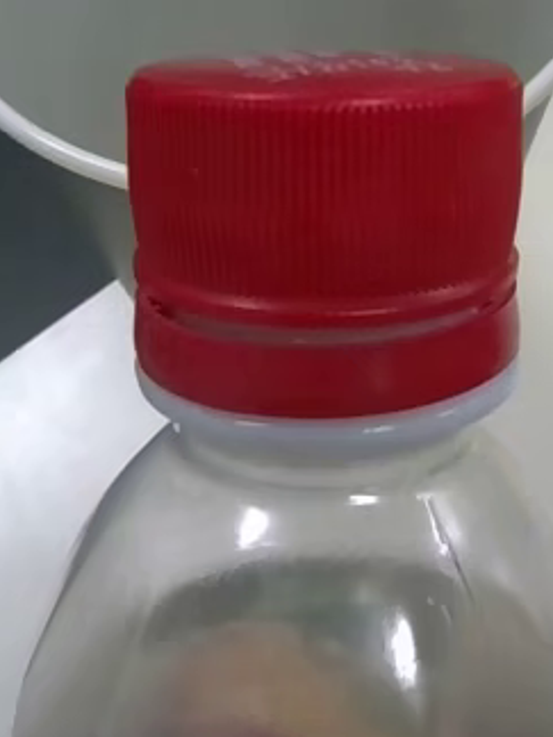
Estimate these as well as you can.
I want to know how far the spot at pixel (94, 296) is from the spot at pixel (174, 44). Give it in inches. Approx. 5.6 inches.
depth check: the spot at pixel (92, 371) beyond the spot at pixel (3, 110)? Answer yes or no. Yes.
What's the range from the camera to the spot at pixel (547, 296)? Give it in inches. Approx. 18.3 inches.
What is the Euclidean distance between the spot at pixel (76, 499) and the spot at pixel (547, 296)? Give it in inches. Approx. 10.3 inches.
Tell me the distance from the viewpoint to the spot at pixel (76, 499). Give it in inches. Approx. 17.2 inches.
